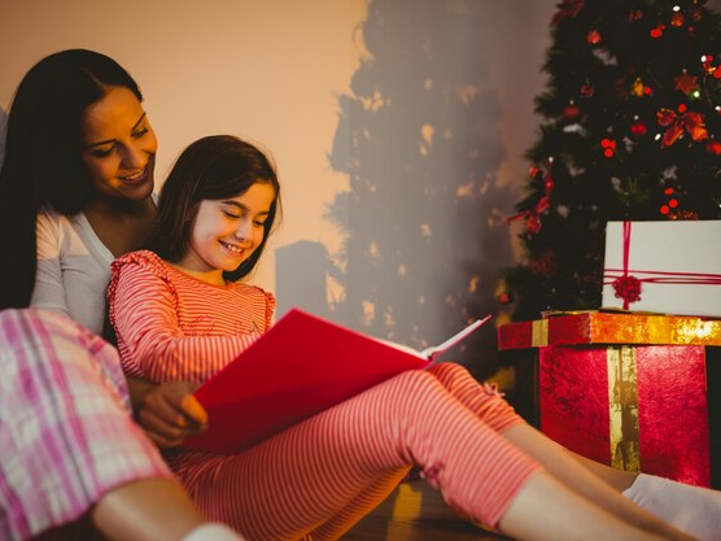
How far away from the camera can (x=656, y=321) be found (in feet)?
4.50

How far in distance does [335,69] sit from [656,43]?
866 millimetres

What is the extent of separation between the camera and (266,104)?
1696 millimetres

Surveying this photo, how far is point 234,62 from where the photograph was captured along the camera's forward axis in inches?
63.8

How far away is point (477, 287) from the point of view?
2.23m

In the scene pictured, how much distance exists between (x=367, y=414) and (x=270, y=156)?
1.14 m

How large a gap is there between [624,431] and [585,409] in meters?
0.09

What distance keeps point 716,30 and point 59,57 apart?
1.58 metres

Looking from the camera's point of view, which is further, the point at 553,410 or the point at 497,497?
the point at 553,410

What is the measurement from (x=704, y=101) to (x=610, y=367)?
801 mm

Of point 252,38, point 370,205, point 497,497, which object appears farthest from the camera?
point 370,205

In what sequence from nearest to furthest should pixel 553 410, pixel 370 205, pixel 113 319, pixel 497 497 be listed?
1. pixel 497 497
2. pixel 113 319
3. pixel 553 410
4. pixel 370 205

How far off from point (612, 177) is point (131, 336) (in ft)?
4.44

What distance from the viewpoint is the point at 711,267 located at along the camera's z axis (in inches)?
53.7

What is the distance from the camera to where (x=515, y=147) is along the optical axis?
2.37 meters

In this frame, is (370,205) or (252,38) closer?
(252,38)

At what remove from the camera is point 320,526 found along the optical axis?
84cm

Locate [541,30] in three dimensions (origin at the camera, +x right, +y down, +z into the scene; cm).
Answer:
(68, -90, 248)

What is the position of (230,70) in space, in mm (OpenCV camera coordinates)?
(-315, -484, 1610)

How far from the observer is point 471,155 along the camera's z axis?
2251 mm

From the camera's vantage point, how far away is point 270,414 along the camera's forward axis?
74 cm

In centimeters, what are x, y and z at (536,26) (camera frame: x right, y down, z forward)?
(66, -91, 247)
